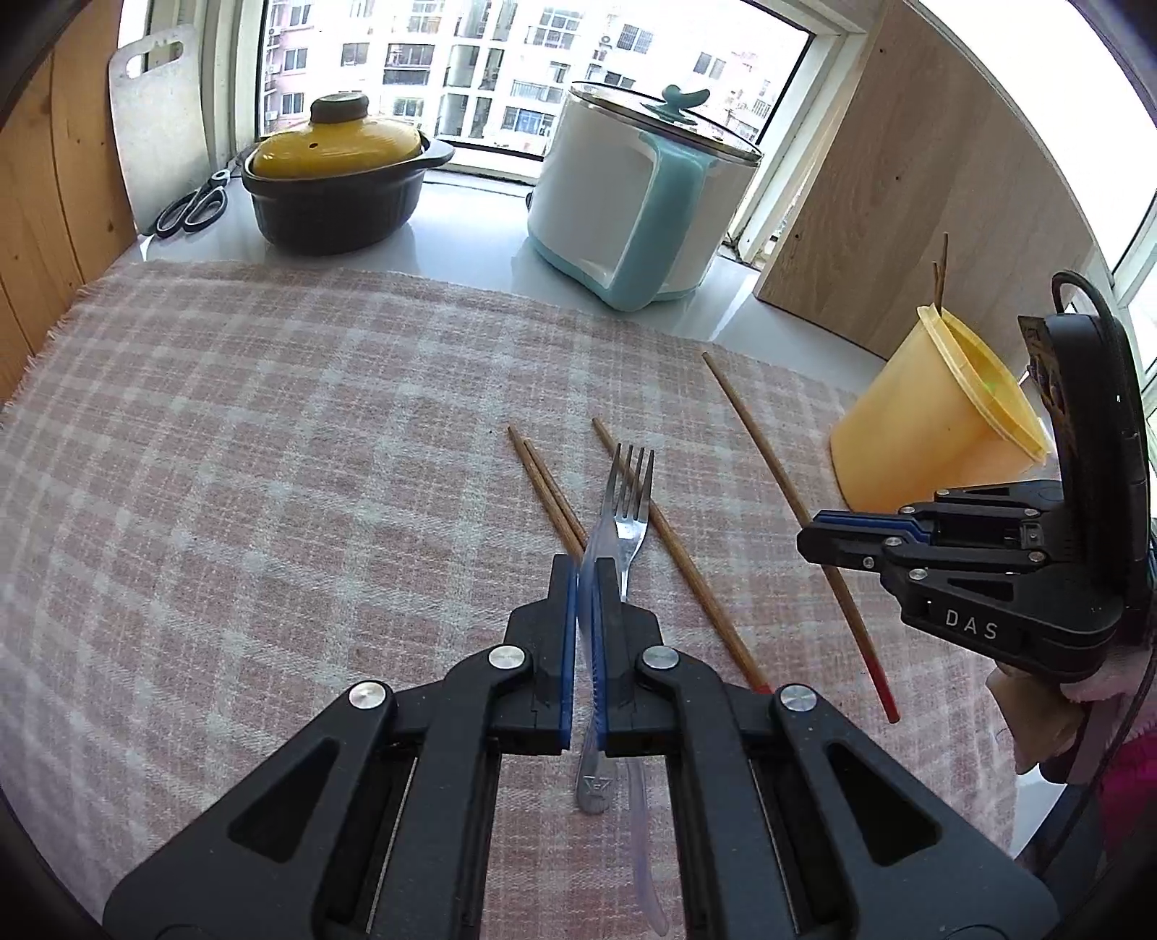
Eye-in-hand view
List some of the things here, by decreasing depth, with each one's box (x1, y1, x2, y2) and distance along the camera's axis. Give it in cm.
- white electric pot: [528, 82, 761, 312]; 25.8 cm
- silver metal fork: [613, 445, 654, 601]; 23.1 cm
- black pot yellow lid: [251, 93, 422, 179]; 22.7 cm

